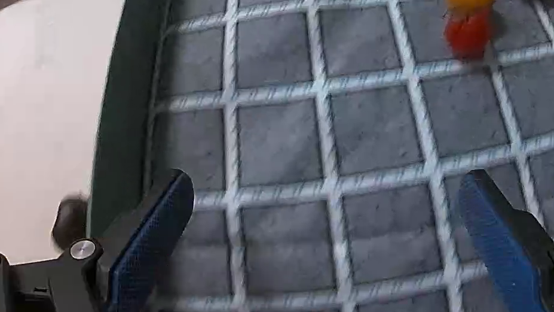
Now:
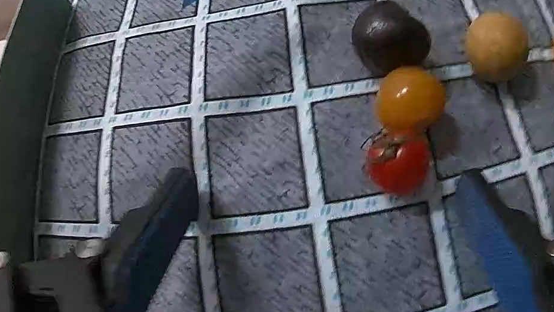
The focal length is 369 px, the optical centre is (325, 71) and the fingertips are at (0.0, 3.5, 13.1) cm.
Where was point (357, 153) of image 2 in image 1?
[435, 32]
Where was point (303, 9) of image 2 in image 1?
out of view
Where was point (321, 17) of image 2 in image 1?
out of view
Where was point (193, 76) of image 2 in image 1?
out of view
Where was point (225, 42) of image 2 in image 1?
out of view
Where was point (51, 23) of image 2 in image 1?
out of view
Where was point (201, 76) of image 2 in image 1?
out of view
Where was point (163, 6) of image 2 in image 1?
out of view
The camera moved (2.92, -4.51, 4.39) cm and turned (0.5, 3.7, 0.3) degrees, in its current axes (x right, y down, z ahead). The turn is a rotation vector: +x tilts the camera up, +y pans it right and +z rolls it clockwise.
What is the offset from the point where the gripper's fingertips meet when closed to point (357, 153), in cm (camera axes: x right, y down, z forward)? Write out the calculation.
In image 1: (435, 32)
Lens distortion: small
Corrected for the turn = (435, 32) rotated by (-0.5, -3.7, -0.3) degrees = (409, 35)
Shift in y = 35 − 153 = -118 px
Pixels from centre = 35 − 71 = -36 px
Depth = (focal length × move down − pixels from centre × move ahead) / shift = (369 × (-4.51) − (-36) × 4.39) / (-118) = (-1664.19 − (-158.04)) / (-118) = -1506.15 / (-118) = 12.8 cm
Right of the camera = (x − centre x) × depth / focal length = (357 − 325) × 12.8 / 369 = 1.1 cm
Down from the camera = (y − centre y) × depth / focal length = (153 − 71) × 12.8 / 369 = 2.8 cm
Offset = (right, down, depth) − fingertips = (1.1, 2.8, 12.8) − (0.0, 3.5, 13.1) = (1.1, -0.7, -0.3) cm
Between the fingers? yes
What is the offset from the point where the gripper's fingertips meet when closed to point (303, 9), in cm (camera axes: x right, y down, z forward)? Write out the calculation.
In image 1: out of view, so can't triangulate
Depth by eye ≈ 15.3 cm
Right of the camera = (x − centre x) × depth / focal length = (303 − 325) × 15.3 / 369 = -0.9 cm
Down from the camera = (y − centre y) × depth / focal length = (9 − 71) × 15.3 / 369 = -2.6 cm
Offset = (right, down, depth) − fingertips = (-0.9, -2.6, 15.3) − (0.0, 3.5, 13.1) = (-0.9, -6.1, 2.2) cm
Between the fingers? no
